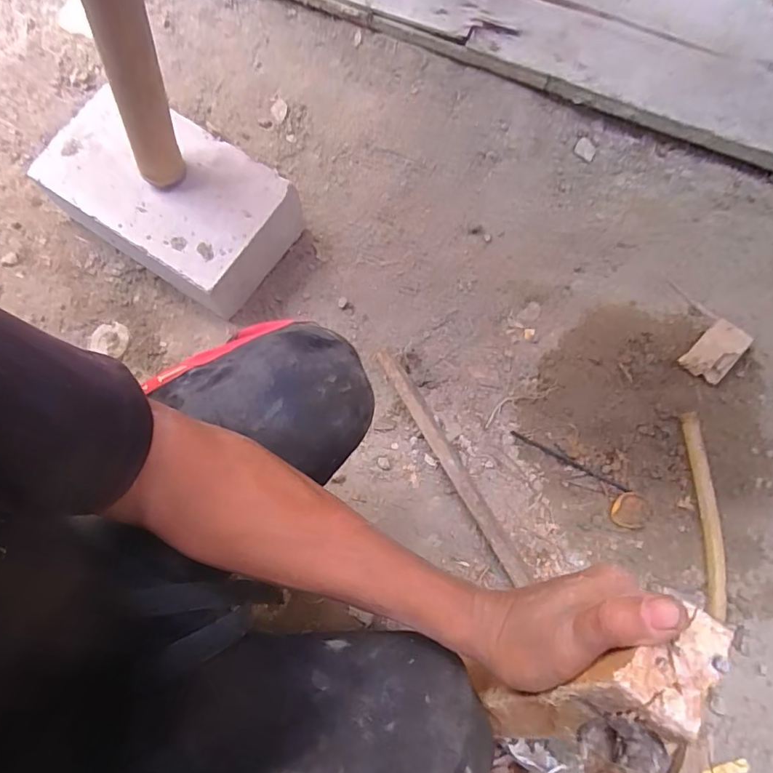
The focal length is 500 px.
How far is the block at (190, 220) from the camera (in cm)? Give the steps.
Edge pixels: (66, 124), (276, 265)
True size ~ 37.3 cm
Apparent size = sqrt((276 - 66)**2 + (265 - 124)**2) = 253 px
Distance = focal length * true size / apparent size = 500 * 37.3 / 253 = 73.7 cm
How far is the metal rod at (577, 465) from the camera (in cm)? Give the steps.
Edge pixels: (511, 430), (625, 492)
True size ~ 18.1 cm
Apparent size = sqrt((625 - 511)**2 + (492 - 430)**2) = 130 px
Distance = focal length * true size / apparent size = 500 * 18.1 / 130 = 69.6 cm
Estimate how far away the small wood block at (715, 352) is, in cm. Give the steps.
Edge pixels: (737, 326), (694, 377)
True size ~ 9.6 cm
Apparent size = sqrt((737 - 694)**2 + (377 - 326)**2) = 67 px
Distance = focal length * true size / apparent size = 500 * 9.6 / 67 = 71.6 cm
